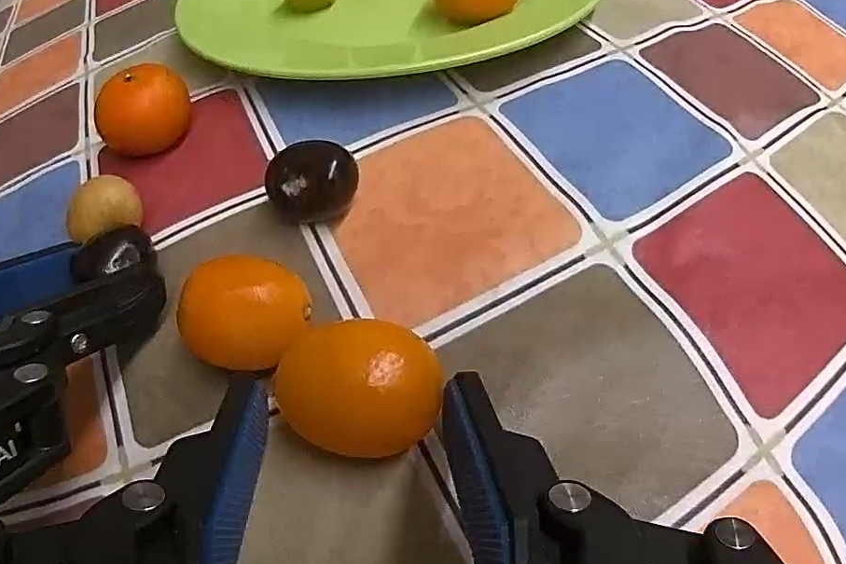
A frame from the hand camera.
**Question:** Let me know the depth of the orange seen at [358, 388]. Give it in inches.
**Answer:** 4.6

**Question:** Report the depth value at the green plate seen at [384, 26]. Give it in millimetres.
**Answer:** 249

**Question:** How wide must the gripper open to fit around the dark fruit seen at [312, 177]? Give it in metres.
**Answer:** 0.029

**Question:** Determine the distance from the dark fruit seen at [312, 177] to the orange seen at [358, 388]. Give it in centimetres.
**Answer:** 7.3

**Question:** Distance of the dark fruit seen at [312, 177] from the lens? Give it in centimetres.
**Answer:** 16.9

